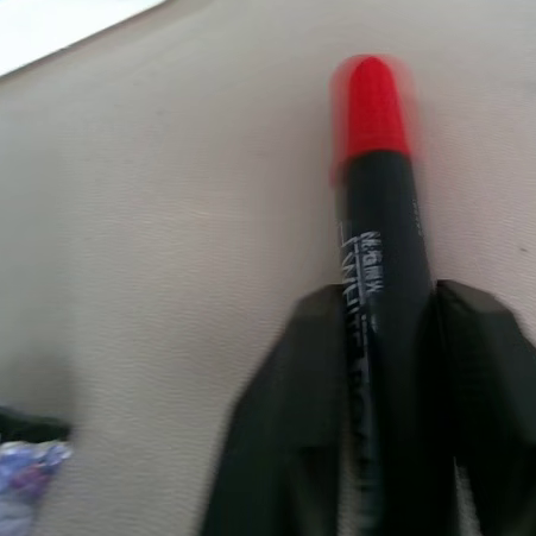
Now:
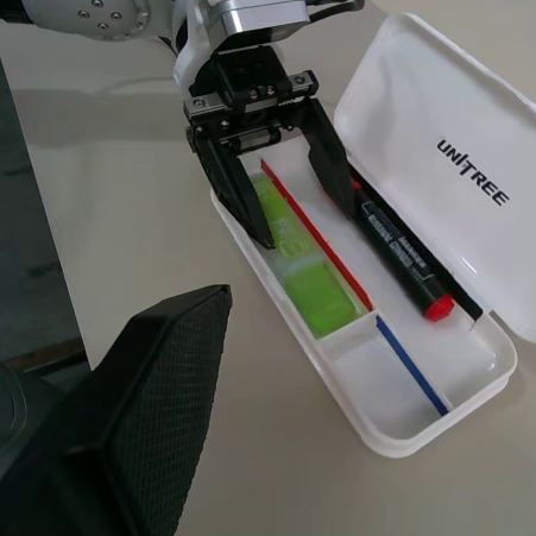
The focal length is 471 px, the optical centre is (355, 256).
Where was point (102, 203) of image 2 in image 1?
out of view
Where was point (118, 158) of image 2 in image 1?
out of view
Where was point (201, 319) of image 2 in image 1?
on the gripper
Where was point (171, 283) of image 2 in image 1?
out of view
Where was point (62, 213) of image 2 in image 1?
out of view
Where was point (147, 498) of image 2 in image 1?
on the gripper
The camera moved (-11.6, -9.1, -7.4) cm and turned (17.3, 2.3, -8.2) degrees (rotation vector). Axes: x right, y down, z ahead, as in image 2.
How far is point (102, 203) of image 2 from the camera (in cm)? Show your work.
Match in image 1: out of view, so can't triangulate
Depth ≈ 28.6 cm
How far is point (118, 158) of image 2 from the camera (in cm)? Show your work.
Match in image 1: out of view, so can't triangulate
Depth ≈ 31.3 cm
